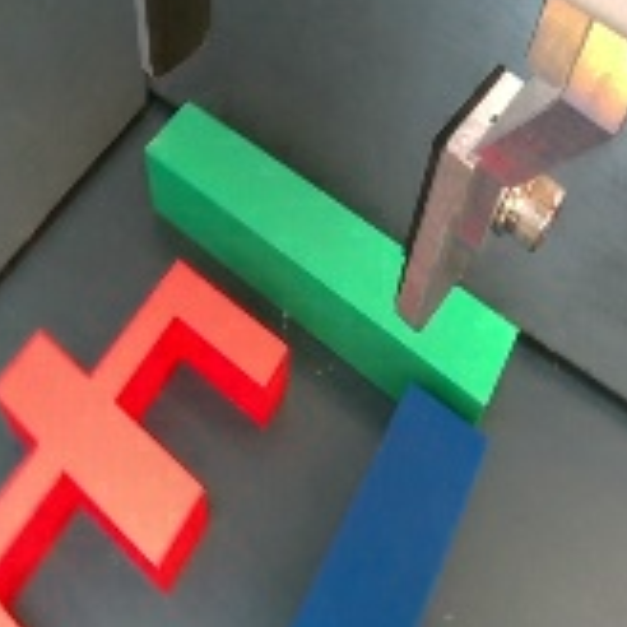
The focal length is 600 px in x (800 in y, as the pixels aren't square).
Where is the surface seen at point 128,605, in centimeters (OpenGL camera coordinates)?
(-8.0, -9.4, -25.4)

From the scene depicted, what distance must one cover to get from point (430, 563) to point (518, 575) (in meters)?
0.061

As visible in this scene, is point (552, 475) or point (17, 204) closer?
point (552, 475)

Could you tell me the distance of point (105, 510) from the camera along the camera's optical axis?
0.787 ft

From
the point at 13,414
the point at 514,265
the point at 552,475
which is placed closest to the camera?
the point at 13,414

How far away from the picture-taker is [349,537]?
0.780 feet

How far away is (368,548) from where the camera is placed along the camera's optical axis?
23.6 cm

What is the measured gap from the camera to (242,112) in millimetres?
362

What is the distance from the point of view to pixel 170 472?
9.82 inches

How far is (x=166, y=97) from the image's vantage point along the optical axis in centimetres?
38.0

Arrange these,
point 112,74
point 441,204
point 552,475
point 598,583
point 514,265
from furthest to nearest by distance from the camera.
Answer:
point 112,74
point 514,265
point 552,475
point 598,583
point 441,204

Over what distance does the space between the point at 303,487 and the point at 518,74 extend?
0.189 m

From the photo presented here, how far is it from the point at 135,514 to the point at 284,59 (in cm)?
21.4

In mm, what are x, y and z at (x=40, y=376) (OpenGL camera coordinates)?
(-125, -22, -263)

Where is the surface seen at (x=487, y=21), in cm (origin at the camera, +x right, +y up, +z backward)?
(8.9, 11.4, -31.4)

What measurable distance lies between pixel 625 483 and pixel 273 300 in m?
0.181

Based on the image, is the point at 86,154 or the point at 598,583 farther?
the point at 86,154

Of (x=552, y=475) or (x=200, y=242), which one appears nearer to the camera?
(x=552, y=475)

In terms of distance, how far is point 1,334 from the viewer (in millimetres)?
305

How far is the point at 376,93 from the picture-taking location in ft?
1.098

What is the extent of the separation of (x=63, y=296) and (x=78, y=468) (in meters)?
0.100

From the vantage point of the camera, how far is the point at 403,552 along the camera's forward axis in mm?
237

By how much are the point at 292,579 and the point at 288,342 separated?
92 millimetres
